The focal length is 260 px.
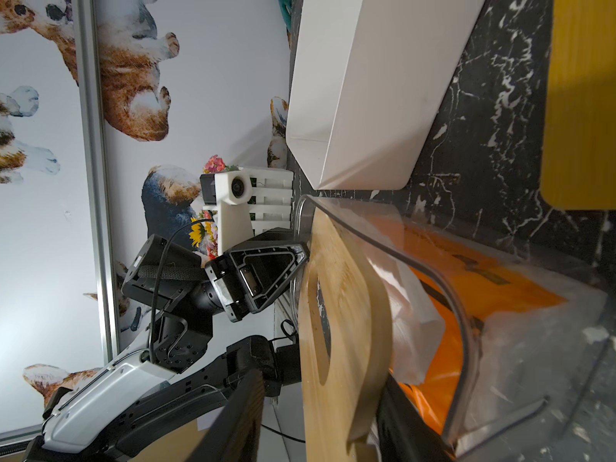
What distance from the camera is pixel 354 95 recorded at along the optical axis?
0.187m

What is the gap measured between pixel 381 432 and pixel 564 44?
20.0cm

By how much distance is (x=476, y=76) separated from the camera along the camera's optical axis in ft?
0.609

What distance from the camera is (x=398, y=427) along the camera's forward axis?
0.220 ft

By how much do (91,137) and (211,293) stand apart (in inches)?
19.96

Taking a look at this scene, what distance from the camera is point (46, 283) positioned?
604 mm

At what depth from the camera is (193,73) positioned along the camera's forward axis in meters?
0.629

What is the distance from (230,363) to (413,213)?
1.259 feet

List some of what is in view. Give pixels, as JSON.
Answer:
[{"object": "orange tissue pack", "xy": [480, 287]}]

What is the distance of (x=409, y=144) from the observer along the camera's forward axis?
0.743 ft

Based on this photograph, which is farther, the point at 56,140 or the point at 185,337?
the point at 56,140

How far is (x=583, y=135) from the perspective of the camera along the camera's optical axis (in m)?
0.127

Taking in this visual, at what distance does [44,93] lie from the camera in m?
0.554

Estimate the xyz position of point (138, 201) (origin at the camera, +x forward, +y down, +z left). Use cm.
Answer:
(63.4, -6.4, 40.2)

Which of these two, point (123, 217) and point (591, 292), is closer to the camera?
point (591, 292)

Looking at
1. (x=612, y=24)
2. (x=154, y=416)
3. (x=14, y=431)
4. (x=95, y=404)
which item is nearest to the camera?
(x=612, y=24)

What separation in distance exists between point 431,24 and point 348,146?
93 mm

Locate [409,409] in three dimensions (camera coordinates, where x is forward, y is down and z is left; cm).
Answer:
(7.0, 4.6, -2.8)
